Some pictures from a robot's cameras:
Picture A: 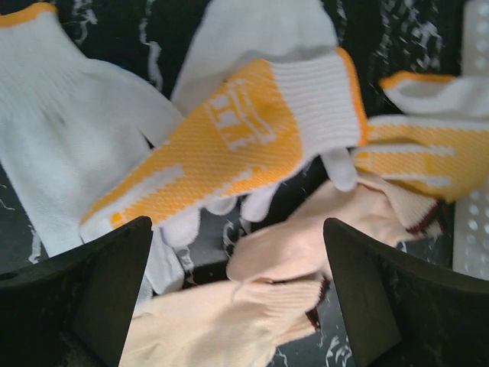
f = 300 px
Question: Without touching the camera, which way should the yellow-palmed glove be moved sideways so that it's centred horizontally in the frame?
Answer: Left

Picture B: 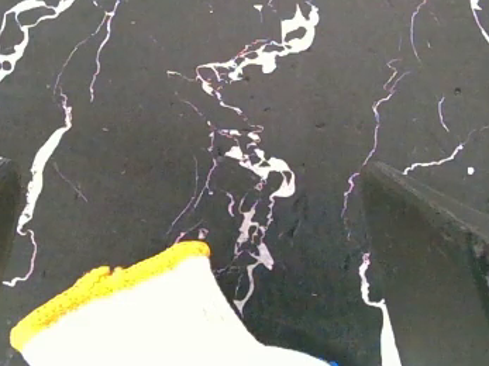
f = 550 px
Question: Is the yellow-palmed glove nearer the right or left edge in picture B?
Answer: Left

